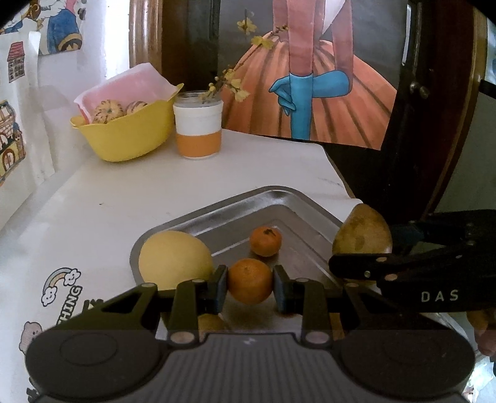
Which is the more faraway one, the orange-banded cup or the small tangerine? The orange-banded cup
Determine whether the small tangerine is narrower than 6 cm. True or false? True
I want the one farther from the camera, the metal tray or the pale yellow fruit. The metal tray
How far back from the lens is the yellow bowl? 30.1 cm
